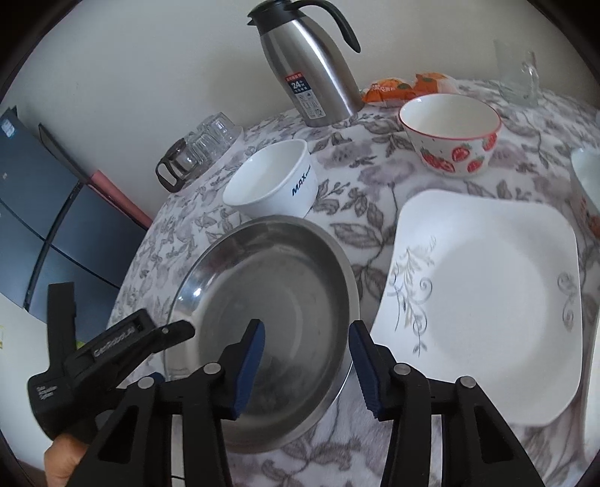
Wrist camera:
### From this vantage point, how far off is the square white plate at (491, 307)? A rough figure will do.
about 5in

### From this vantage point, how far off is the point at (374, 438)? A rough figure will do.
about 5in

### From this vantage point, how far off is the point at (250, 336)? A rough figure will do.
about 4in

